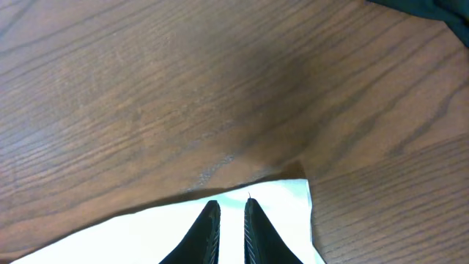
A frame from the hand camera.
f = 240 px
Cam view up-or-down from the gripper's centerline for the white cloth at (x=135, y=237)	Down
fingertip plane to the white cloth	0.07 m
the white cloth side relative to gripper (left/right)	Left
